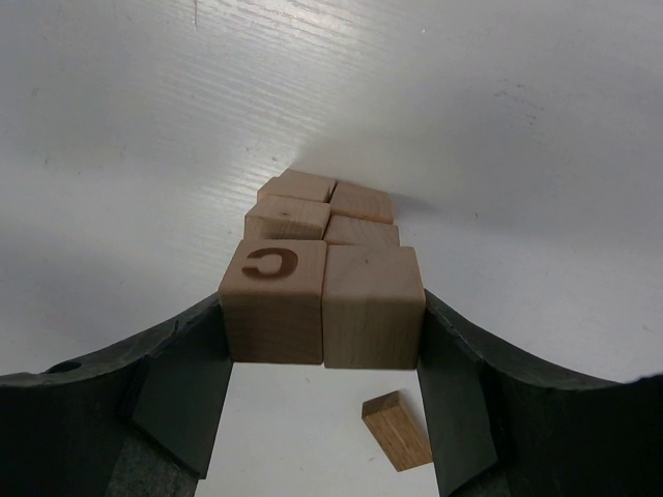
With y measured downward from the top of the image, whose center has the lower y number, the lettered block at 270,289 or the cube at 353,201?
the cube

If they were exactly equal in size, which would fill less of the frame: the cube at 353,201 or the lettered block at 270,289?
the cube

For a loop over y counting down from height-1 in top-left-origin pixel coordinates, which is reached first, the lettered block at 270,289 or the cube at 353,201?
the lettered block

